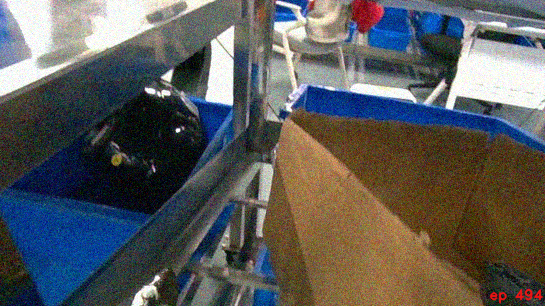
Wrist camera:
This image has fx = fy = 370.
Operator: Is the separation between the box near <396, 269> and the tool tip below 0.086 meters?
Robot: No.
